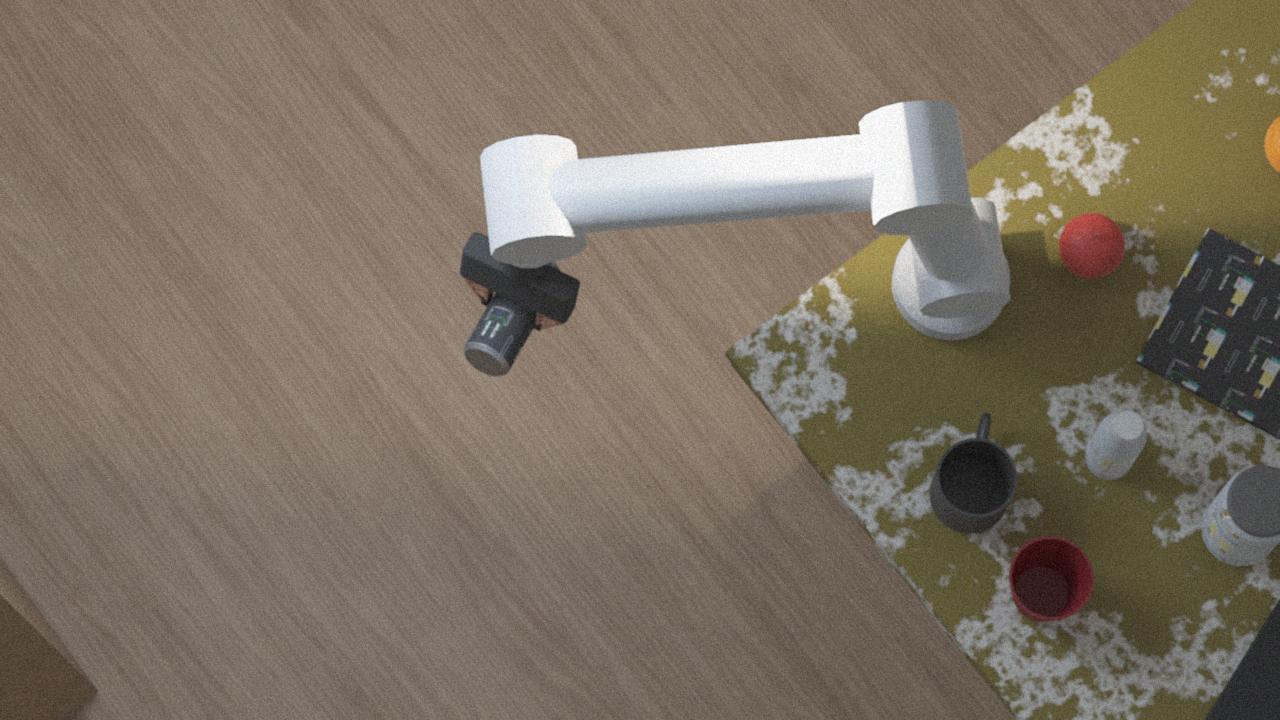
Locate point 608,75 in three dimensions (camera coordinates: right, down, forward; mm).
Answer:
(-41, -372, 4211)

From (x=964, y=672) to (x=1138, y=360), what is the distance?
72.0cm

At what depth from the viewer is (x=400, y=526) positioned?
159.68 inches

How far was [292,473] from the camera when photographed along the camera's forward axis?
4073 millimetres

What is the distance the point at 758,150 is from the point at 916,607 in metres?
1.120

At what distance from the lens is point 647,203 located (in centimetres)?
308.4

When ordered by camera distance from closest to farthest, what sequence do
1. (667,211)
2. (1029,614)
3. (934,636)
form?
(667,211) → (1029,614) → (934,636)

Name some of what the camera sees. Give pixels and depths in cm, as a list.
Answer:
- bottle (1116, 445): 328.3 cm
- mug (973, 483): 338.6 cm

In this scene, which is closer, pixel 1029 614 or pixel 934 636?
pixel 1029 614

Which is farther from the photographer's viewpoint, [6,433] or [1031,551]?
[6,433]

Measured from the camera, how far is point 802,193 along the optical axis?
3037 millimetres

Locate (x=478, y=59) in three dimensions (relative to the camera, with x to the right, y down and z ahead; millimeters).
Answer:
(-211, -393, 4217)

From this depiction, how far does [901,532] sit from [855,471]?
0.081 meters

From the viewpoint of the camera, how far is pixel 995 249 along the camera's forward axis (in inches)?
130.74

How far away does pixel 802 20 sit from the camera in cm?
423.1

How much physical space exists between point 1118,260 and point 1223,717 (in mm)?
491

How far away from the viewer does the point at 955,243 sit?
3.173m

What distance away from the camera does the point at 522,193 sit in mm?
3110
